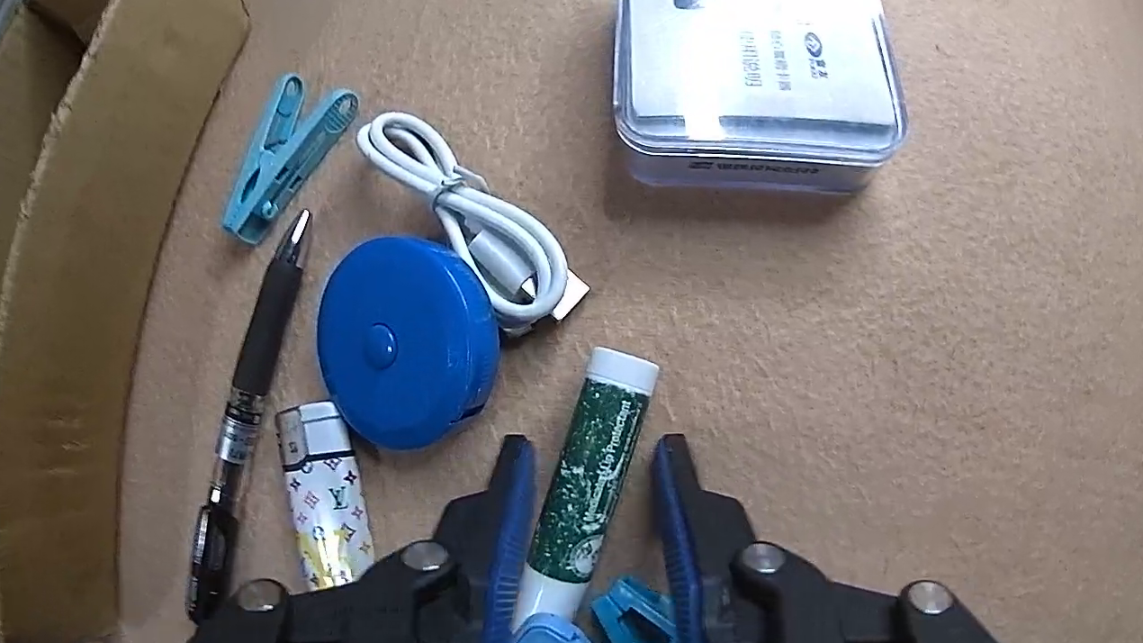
With 12 o'clock as straight ahead, which is closer to the direction of the black pen at (x=211, y=550) for a viewer in front of the camera looking back at it: 9 o'clock or 3 o'clock? Answer: 3 o'clock
If you removed whichever of the blue clothespin at (x=282, y=156) or the green lip-balm tube at (x=597, y=453) is further left in the image, which would remain? Answer: the green lip-balm tube
Starting at the green lip-balm tube at (x=597, y=453) in the picture, which horizontal direction leads away from the blue clothespin at (x=282, y=156), left or right? Answer: right
Trimming the image upward from its lower edge, which of the blue clothespin at (x=282, y=156) or the green lip-balm tube at (x=597, y=453) is the last to be trimmed off? Answer: the blue clothespin
